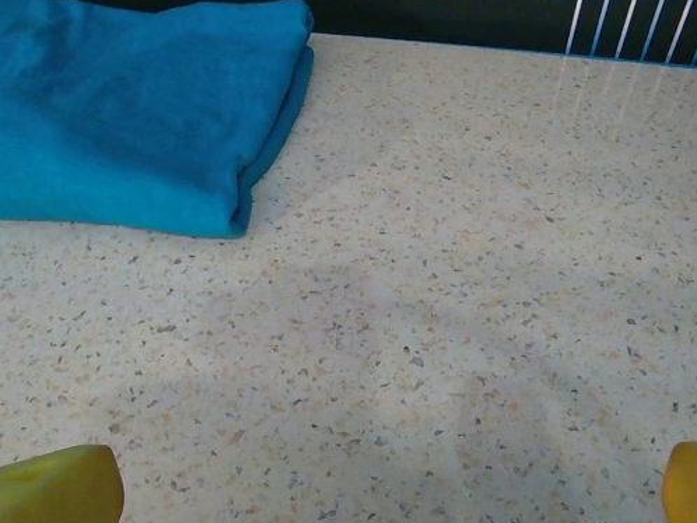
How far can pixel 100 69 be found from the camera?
325 mm

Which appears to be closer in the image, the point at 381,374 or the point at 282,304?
the point at 381,374

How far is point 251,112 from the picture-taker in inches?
11.85

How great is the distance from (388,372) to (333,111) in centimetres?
19.0

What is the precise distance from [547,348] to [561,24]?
29.5 centimetres

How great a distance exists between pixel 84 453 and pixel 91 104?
0.823ft

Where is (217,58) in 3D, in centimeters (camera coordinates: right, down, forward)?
(-7.8, -12.2, 33.4)

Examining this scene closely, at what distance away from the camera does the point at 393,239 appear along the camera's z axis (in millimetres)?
256

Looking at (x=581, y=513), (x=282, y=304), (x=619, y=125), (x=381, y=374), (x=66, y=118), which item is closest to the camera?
(x=581, y=513)

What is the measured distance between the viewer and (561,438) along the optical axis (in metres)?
0.18

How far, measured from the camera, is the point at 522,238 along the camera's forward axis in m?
0.25

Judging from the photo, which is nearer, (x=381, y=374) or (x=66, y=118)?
(x=381, y=374)

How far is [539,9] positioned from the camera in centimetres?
39.6

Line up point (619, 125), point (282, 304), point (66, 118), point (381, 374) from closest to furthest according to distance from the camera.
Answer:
point (381, 374) < point (282, 304) < point (66, 118) < point (619, 125)

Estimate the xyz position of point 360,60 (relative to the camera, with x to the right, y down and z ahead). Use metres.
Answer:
(0.009, -0.141, 0.385)

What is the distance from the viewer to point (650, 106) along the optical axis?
1.090ft

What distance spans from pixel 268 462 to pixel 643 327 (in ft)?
0.51

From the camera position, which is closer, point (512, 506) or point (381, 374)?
point (512, 506)

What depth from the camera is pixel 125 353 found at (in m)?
0.22

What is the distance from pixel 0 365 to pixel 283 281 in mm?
112

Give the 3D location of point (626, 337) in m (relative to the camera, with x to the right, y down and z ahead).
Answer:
(0.111, 0.030, 0.211)

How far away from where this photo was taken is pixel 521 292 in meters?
0.23

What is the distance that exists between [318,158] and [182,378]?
146 mm
